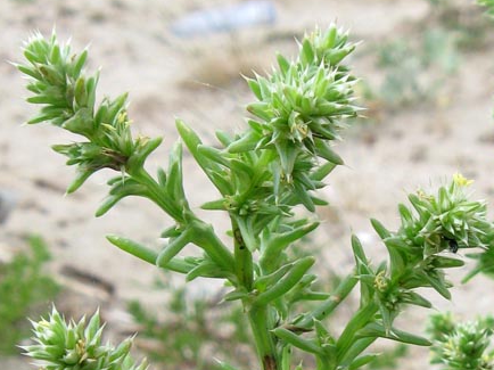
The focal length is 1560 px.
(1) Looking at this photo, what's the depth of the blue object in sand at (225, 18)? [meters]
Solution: 3.082 m
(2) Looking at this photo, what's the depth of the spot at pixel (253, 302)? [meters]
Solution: 1.154 m
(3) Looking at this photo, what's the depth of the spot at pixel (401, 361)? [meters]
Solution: 2.127 m
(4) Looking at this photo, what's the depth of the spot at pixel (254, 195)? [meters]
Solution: 1.141 m
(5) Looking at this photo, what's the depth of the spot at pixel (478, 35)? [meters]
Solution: 2.933 m
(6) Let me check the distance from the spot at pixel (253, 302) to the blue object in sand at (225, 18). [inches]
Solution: 80.7 in
